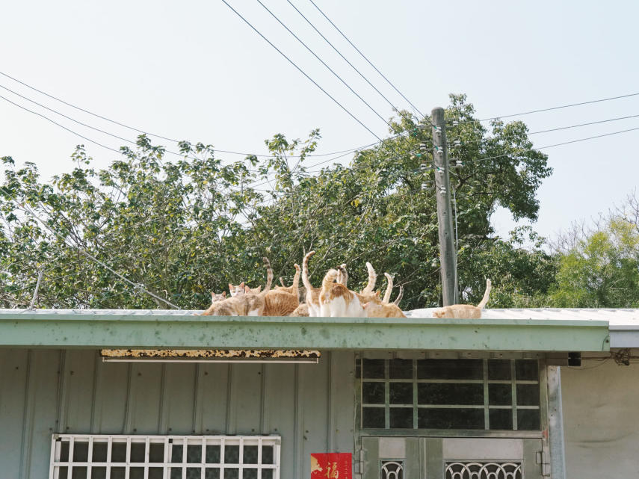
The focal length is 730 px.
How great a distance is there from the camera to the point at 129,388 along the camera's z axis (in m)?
5.53

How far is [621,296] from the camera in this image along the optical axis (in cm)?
2236

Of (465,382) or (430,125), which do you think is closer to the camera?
(465,382)

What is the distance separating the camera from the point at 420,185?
805 inches

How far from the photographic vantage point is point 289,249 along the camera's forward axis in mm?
15157

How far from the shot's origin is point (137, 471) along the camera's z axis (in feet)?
17.9

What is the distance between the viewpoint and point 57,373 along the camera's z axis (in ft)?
18.2

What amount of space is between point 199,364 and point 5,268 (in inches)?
422

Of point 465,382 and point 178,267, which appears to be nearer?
point 465,382

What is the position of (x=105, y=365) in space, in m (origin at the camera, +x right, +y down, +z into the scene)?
(-1.61, 0.94, 5.55)

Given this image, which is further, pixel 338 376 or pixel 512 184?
pixel 512 184

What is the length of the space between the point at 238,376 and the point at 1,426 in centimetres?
177

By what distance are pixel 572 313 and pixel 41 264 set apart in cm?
1106

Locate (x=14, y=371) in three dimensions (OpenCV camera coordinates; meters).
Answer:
(-2.28, 0.99, 5.53)

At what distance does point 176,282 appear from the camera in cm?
1455

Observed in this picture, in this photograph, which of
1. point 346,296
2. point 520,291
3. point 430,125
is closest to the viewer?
point 346,296

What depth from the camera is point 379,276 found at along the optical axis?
1668 centimetres

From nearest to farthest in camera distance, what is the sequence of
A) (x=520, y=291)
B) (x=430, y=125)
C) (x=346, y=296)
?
(x=346, y=296) → (x=430, y=125) → (x=520, y=291)

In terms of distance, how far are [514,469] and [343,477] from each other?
1278 mm

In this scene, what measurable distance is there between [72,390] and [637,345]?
408 cm

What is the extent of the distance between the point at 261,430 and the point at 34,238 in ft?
36.5

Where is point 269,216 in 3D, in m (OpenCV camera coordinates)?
(-1.05, -0.49, 15.38)

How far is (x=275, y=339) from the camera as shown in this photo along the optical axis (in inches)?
179
